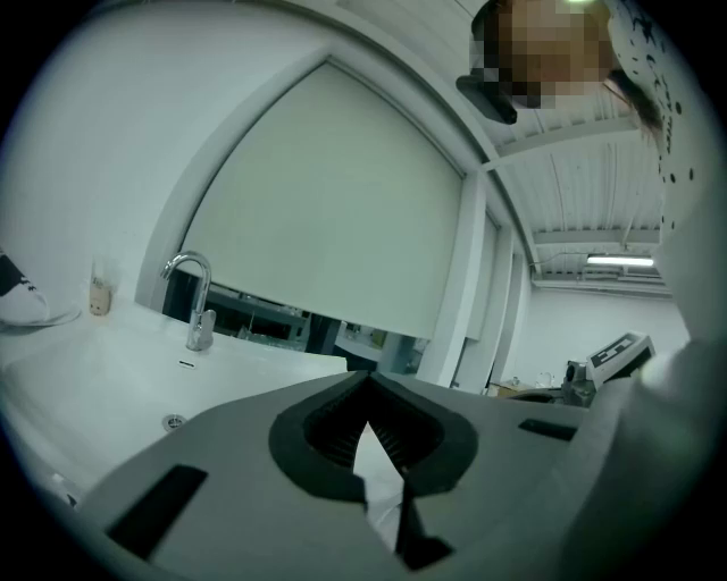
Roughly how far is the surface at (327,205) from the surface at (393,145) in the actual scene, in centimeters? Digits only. 70.6
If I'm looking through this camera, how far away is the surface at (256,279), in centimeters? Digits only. 63.7
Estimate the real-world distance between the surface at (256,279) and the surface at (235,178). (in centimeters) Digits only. 44.7
